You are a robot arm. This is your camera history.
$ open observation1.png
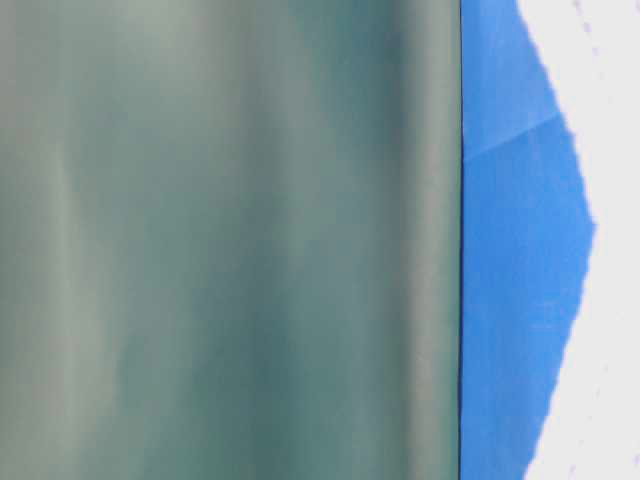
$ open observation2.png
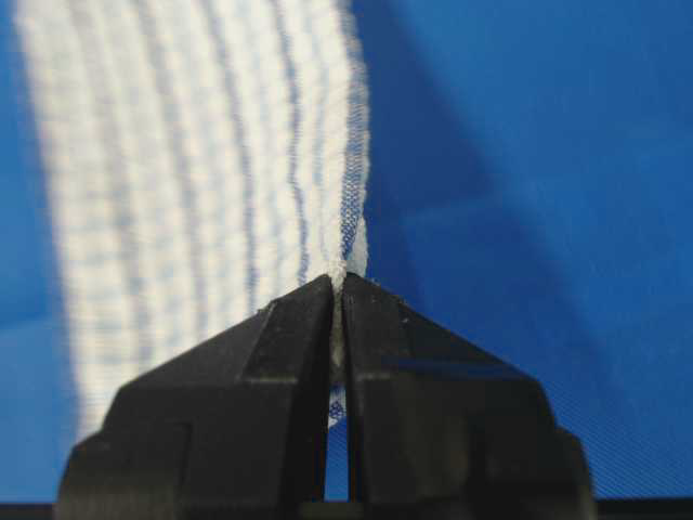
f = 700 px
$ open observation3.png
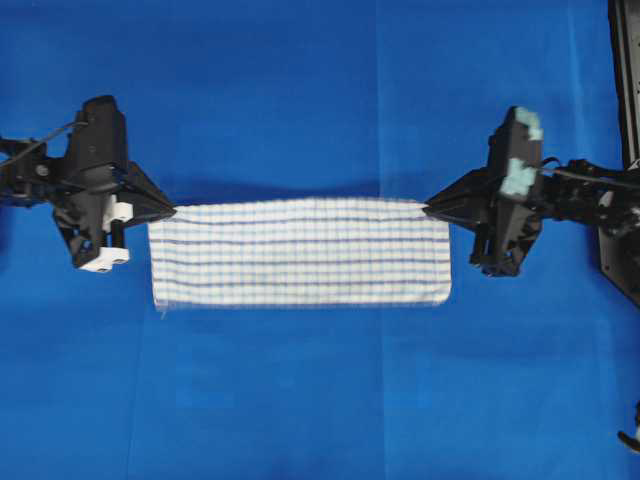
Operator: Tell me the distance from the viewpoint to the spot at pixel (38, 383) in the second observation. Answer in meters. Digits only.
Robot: 0.239
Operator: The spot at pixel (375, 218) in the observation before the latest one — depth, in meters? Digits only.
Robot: 0.241
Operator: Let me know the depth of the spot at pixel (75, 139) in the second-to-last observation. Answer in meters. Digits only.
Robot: 0.251
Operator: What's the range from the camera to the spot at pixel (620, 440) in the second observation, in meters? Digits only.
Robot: 0.206
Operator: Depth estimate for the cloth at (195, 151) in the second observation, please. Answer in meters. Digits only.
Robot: 0.242
